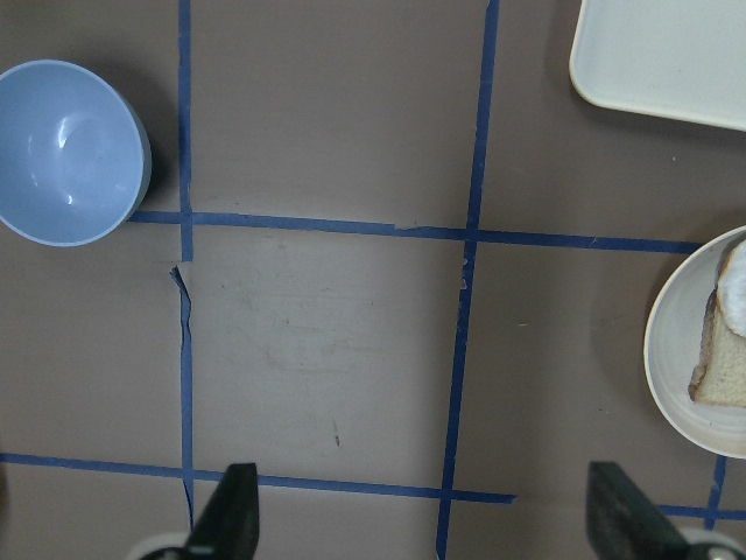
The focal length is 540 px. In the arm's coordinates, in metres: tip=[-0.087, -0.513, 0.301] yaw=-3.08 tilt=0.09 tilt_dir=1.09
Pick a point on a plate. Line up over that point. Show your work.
Plate: pixel (716, 428)
Going straight down, the gripper lands at: (407, 283)
Error right in the picture ~ 0.266 m
Error up in the picture ~ -0.125 m
Picture right, in the arm's axes = (cos(yaw), sin(yaw)) = (cos(-3.08), sin(-3.08)) = (-0.998, -0.062)
Picture up, in the arm's axes = (-sin(yaw), cos(yaw)) = (0.062, -0.998)
Move = error right * picture right + error up * picture up = 0.266 * (-0.998, -0.062) + (-0.125) * (0.062, -0.998) = (-0.273, 0.108) m
Goal = tip + move = (-0.087, -0.513) + (-0.273, 0.108) = (-0.360, -0.405) m
Distance to move = sqrt((-0.273)**2 + 0.108**2) = 0.294 m
Lined up before the move (within 0.02 m)? 0.294 >= 0.02, so no
